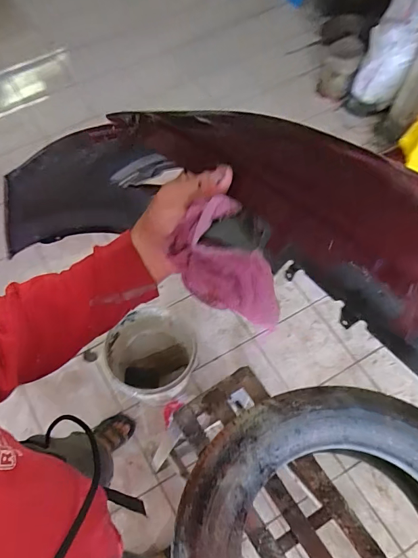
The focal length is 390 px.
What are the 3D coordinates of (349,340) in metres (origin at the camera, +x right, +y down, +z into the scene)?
(0.559, 0.261, 1.564)

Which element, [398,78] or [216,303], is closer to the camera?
[216,303]

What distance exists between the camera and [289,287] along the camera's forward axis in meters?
1.69

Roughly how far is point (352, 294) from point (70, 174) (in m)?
0.61

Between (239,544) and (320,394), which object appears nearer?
(239,544)

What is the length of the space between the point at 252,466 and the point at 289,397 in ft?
0.45

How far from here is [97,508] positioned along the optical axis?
387 mm

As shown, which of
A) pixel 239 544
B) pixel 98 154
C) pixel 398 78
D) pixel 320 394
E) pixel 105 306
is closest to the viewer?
pixel 105 306

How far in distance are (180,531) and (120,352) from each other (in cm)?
86.2

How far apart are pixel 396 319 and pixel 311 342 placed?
803 mm

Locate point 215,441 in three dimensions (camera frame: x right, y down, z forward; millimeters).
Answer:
(11, 285, 638)

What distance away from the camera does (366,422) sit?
0.64 meters

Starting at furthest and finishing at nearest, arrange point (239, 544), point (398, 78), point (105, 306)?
point (398, 78) > point (239, 544) > point (105, 306)

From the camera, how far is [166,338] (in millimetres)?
1402

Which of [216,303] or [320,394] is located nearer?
[216,303]

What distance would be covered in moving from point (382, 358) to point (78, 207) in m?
1.24

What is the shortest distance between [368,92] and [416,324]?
1.64 metres

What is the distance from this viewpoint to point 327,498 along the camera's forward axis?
2.313ft

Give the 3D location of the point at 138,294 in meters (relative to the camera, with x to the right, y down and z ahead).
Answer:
(-0.076, 0.020, 0.413)

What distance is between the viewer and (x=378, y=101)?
6.689ft

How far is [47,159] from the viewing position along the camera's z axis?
0.73 meters

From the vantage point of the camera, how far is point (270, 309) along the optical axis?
0.45 metres

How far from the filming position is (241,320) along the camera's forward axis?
1.54 metres
